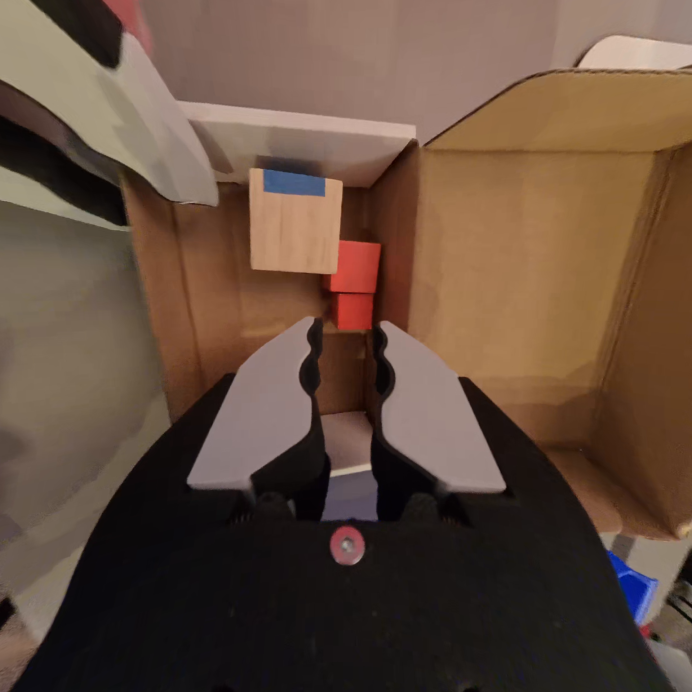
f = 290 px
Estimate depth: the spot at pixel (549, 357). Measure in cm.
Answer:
Roughly 14.8cm from the viewpoint.
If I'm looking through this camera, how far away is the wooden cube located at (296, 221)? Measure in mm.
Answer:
Maybe 121mm.
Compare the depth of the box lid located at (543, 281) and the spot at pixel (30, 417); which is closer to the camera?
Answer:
Pretty sure it's the box lid located at (543, 281).
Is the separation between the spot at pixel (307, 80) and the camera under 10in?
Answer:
yep
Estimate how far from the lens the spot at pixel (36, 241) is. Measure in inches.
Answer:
I'd say 5.2in.
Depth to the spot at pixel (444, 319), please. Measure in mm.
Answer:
135mm.
